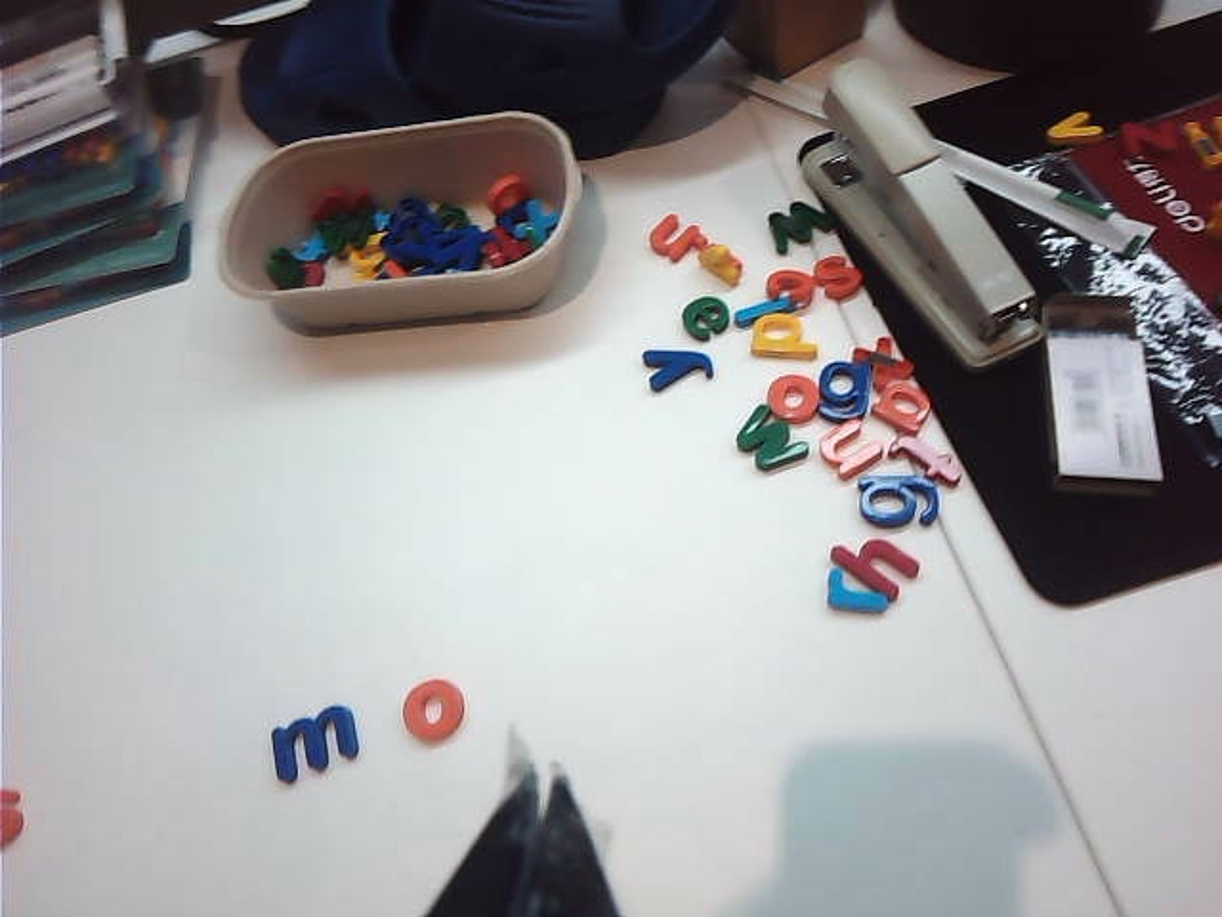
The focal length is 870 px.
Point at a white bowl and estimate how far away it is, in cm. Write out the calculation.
Pixel: (440, 161)
Endpoints: (387, 128), (413, 321)
Size in pixels = √((413 − 387)² + (321 − 128)²) = 195 px
Real size ≈ 11.0 cm
Depth = focal length × real size ÷ size in pixels = 870 × 11.0 ÷ 195 = 49.1 cm
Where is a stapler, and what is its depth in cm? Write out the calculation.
Pixel: (881, 172)
Endpoints: (825, 99), (1015, 355)
Size in pixels = √((1015 − 825)² + (355 − 99)²) = 319 px
Real size ≈ 15.2 cm
Depth = focal length × real size ÷ size in pixels = 870 × 15.2 ÷ 319 = 41.5 cm
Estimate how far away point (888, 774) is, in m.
0.320
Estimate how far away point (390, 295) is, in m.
0.433
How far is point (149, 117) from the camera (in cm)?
54.0
